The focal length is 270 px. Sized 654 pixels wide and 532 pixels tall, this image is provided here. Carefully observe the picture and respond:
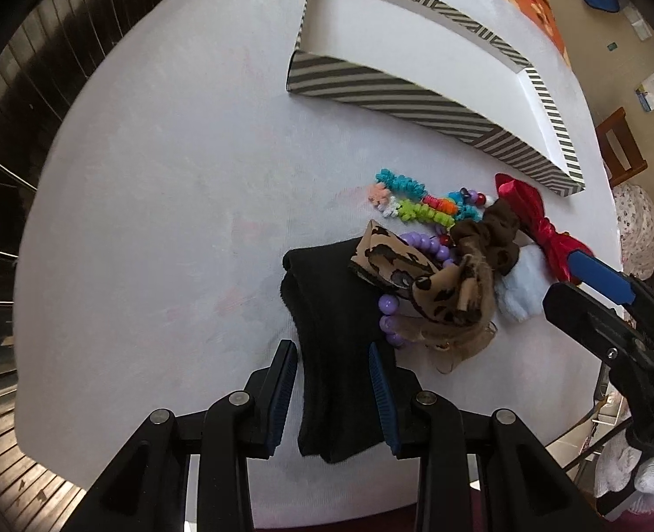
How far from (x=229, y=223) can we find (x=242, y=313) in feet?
0.148

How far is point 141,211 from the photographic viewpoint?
116mm

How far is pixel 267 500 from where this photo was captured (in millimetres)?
112

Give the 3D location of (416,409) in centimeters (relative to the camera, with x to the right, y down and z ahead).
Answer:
(2.7, 4.3, 7.0)

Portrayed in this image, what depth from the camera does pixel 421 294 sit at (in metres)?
0.099

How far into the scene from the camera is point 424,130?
171 mm

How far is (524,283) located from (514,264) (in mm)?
21

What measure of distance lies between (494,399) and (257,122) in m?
0.255

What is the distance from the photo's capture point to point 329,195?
14.4 centimetres

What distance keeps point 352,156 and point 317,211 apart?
0.043 m

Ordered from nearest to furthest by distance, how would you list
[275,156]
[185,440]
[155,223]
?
[185,440]
[155,223]
[275,156]

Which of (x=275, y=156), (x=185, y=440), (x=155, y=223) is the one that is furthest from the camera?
(x=275, y=156)

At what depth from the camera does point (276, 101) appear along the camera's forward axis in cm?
14.3

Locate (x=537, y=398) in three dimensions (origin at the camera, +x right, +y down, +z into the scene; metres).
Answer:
(0.208, 0.128, 0.180)

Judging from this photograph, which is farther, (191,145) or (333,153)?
(333,153)

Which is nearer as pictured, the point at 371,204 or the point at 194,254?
the point at 194,254

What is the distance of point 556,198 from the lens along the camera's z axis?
0.732ft

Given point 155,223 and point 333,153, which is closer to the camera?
point 155,223

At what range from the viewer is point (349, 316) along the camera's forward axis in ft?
0.379

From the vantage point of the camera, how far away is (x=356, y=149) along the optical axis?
15.3 centimetres

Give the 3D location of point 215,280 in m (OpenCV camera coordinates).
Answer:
(-0.055, 0.007, 0.123)

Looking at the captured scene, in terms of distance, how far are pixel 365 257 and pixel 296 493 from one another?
0.466 feet

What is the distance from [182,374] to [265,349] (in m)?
0.046
